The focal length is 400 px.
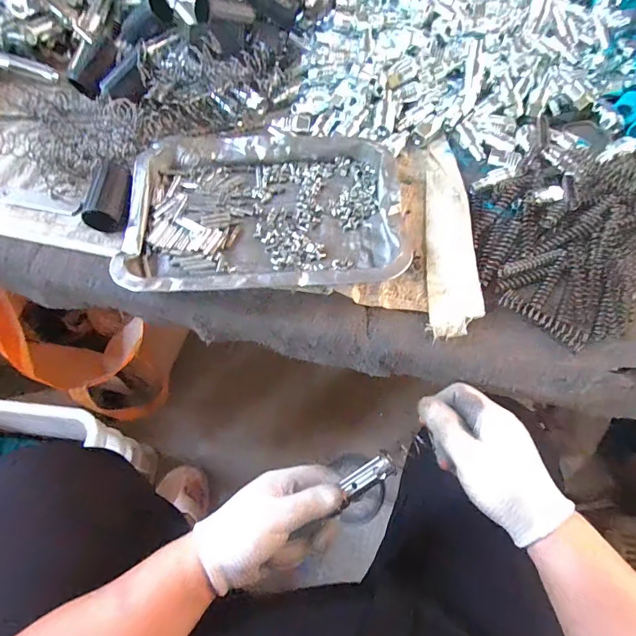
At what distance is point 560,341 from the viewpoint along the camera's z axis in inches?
13.26

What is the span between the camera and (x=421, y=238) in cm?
39.4

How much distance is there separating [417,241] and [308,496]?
0.828 ft

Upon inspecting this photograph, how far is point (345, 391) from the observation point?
923 mm

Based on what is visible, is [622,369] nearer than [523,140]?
Yes

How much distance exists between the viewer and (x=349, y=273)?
328 mm

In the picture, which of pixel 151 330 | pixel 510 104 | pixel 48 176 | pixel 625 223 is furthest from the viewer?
pixel 151 330

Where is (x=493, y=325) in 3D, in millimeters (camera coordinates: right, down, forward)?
(151, 6, 346)

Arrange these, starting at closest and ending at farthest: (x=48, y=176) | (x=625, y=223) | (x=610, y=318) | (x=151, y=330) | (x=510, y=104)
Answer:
(x=610, y=318), (x=625, y=223), (x=48, y=176), (x=510, y=104), (x=151, y=330)

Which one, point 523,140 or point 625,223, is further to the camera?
point 523,140

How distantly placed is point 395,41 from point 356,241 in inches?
11.34

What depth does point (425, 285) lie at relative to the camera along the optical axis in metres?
0.367

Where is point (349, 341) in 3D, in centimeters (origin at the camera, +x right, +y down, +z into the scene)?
(2.8, 2.0, 34.9)

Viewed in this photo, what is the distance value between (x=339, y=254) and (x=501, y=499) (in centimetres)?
23.6

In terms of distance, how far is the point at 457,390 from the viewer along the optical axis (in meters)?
0.334

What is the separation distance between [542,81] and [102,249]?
532 mm

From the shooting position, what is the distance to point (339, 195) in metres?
0.405

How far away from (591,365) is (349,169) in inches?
11.33

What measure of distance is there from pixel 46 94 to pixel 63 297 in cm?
25.3

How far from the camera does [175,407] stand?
35.30 inches

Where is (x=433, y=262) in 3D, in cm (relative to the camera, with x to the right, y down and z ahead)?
(10.8, -5.2, 37.5)

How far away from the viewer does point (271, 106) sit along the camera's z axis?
476 mm

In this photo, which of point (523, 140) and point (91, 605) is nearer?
point (91, 605)
